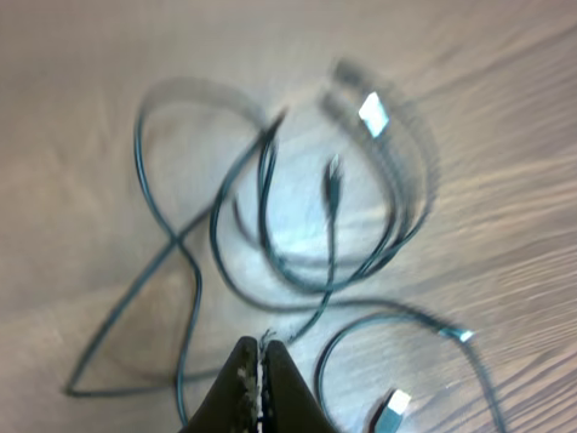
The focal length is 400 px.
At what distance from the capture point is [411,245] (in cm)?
34.8

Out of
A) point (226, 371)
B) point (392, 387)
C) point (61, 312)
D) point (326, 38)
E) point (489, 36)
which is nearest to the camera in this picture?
point (226, 371)

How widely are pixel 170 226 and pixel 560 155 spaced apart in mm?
364

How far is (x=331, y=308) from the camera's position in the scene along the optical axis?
330mm

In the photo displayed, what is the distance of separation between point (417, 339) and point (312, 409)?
11.89 inches

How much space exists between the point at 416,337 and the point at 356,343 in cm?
5.2

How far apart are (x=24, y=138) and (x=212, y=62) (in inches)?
6.79

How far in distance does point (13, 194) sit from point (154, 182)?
11.4cm

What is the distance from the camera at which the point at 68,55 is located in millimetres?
332

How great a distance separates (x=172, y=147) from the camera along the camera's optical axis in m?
0.332

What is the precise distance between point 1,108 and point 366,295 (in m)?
0.346

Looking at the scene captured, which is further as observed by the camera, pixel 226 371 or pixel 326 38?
pixel 326 38

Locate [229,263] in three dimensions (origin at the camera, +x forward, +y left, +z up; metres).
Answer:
(0.324, 0.049, -0.039)

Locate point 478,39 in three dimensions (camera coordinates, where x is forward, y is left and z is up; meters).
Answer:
(0.389, -0.182, 0.171)

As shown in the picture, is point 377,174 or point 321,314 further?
point 377,174

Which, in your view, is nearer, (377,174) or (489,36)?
(377,174)

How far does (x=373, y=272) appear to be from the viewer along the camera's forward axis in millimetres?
340

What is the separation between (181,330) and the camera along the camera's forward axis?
1.021 feet

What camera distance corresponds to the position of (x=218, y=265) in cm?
32.3

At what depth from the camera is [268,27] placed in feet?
1.184

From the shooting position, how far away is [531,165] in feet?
1.234

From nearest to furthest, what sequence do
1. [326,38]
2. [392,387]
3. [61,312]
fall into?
[61,312] → [392,387] → [326,38]

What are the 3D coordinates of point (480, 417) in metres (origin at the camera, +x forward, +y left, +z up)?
(0.335, -0.160, -0.168)
